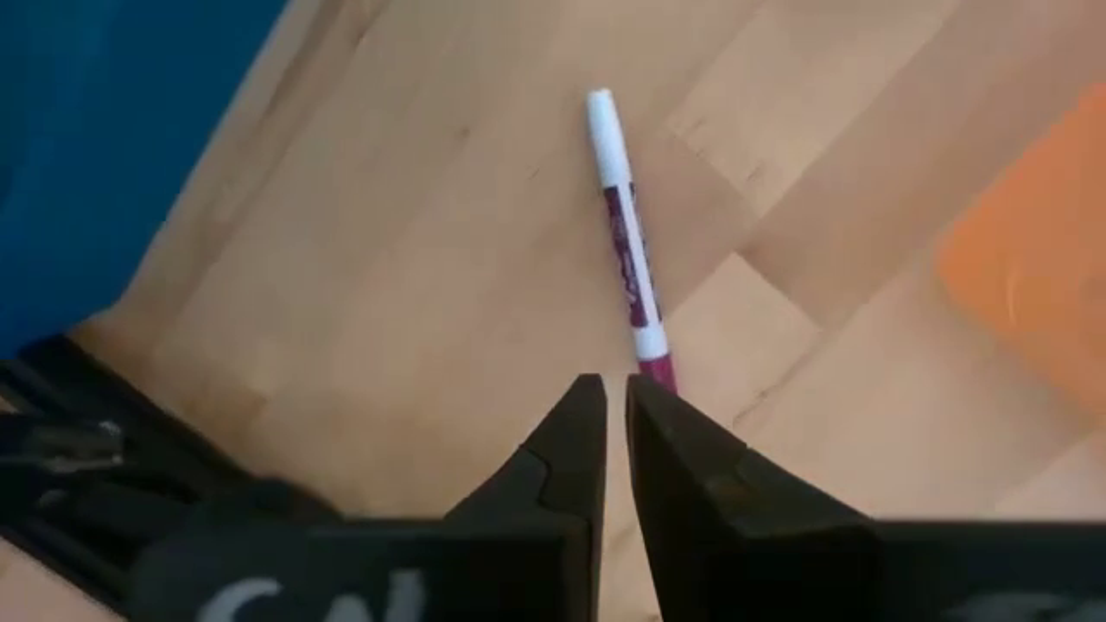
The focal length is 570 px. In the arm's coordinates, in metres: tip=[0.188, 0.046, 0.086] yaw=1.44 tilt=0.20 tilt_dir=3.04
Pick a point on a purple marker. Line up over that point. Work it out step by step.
Purple marker: at (626, 260)
Going straight down, the gripper lands at: (586, 317)
Error right in the picture ≈ 0.013 m
Error up in the picture ≈ 0.022 m
Picture right, in the arm's axes = (cos(yaw), sin(yaw)) = (cos(1.44), sin(1.44)) = (0.130, 0.991)
Picture up, in the arm's axes = (-sin(yaw), cos(yaw)) = (-0.991, 0.130)
Move = error right × picture right + error up × picture up = 0.013 × (0.130, 0.991) + 0.022 × (-0.991, 0.130) = (-0.020, 0.016) m
New position = tip + move = (0.188, 0.046) + (-0.020, 0.016) = (0.168, 0.062) m
Distance to move = √((-0.020)² + 0.016²) = 0.026 m
Already lined up (within 0.02 m)? 0.026 ≥ 0.02, so no
